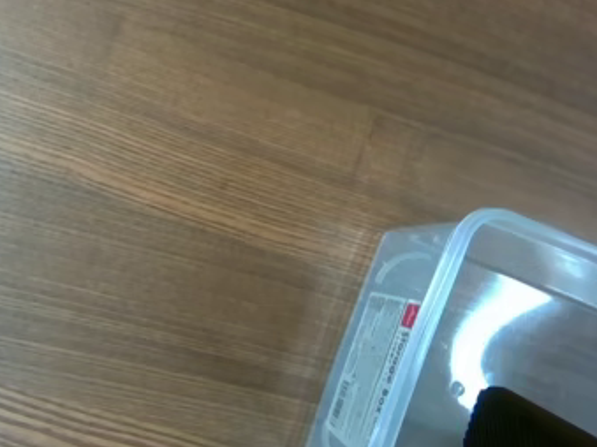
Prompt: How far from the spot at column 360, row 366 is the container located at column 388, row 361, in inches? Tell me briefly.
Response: approx 1.5 in

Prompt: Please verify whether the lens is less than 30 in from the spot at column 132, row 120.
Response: Yep.

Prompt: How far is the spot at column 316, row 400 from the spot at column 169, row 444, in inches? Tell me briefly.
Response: Close to 3.6 in.

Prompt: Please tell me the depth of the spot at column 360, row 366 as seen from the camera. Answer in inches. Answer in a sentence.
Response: I'd estimate 12.1 in.

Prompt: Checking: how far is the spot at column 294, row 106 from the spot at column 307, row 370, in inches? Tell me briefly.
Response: Around 6.3 in, point to point.

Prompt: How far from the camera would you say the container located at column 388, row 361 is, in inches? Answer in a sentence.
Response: It's 10.7 in away.

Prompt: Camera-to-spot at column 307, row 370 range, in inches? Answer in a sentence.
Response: I'd say 13.8 in.

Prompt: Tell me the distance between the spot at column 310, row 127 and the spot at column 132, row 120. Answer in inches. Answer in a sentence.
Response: I'd say 4.2 in.

